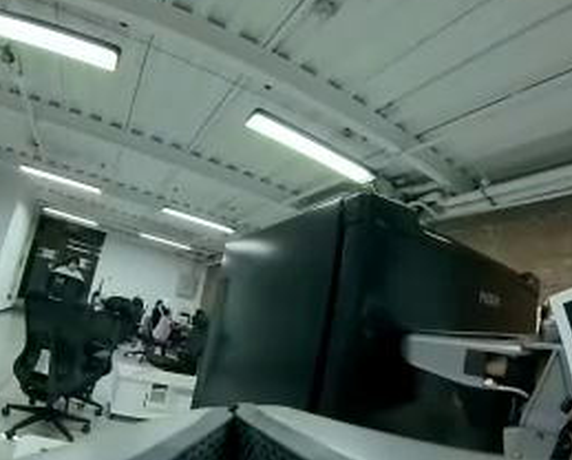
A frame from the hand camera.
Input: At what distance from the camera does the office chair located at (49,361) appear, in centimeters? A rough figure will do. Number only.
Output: 168
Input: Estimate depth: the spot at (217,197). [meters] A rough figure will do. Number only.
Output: 4.78
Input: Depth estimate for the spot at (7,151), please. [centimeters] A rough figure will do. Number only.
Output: 382
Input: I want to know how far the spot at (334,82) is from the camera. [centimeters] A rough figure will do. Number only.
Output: 240
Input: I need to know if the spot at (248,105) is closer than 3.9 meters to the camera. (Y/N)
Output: Y
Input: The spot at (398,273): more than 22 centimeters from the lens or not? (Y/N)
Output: Y
